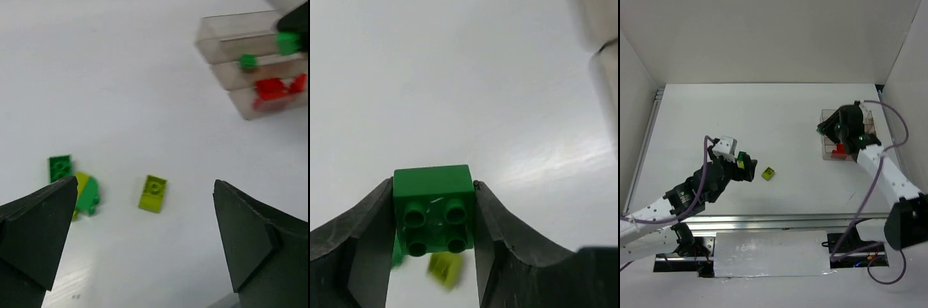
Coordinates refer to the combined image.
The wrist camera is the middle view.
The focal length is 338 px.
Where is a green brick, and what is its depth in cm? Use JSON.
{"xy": [433, 210], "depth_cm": 12.7}
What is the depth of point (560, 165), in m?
0.30
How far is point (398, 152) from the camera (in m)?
0.43
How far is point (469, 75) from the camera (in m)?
0.35
